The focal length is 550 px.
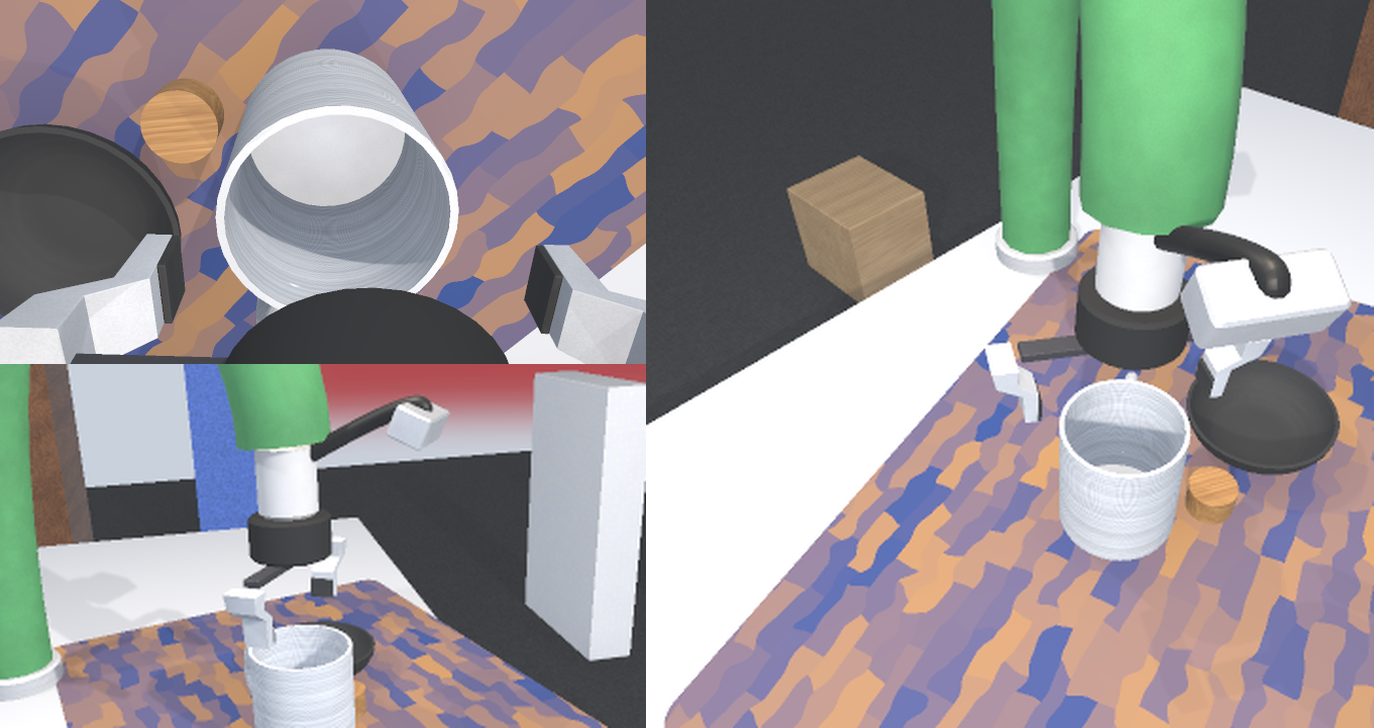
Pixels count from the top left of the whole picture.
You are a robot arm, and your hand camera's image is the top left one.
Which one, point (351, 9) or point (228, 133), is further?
point (228, 133)

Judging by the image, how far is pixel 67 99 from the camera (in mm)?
275

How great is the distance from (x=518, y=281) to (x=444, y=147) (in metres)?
0.10

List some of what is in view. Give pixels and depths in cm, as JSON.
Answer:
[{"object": "bowl", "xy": [72, 209], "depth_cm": 29.5}, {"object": "cylinder", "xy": [182, 120], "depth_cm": 25.8}, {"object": "mug", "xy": [333, 185], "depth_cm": 29.5}]

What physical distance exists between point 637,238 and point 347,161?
18.0cm

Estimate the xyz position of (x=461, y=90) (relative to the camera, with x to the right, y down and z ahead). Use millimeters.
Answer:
(71, -47, 281)

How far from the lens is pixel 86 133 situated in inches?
9.85

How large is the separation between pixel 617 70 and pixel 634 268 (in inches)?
4.99

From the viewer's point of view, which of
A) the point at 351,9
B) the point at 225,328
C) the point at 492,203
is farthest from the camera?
the point at 225,328

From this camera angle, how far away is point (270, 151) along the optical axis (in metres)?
0.29

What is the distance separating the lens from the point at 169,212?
0.874ft

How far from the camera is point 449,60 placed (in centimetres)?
27.4

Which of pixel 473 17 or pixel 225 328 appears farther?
pixel 225 328

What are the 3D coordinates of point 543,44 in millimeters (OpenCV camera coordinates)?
(110, -68, 273)

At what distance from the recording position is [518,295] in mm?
335

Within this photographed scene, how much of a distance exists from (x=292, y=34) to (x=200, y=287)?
0.514ft

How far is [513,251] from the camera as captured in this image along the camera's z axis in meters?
0.32

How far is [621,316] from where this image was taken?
0.465 ft
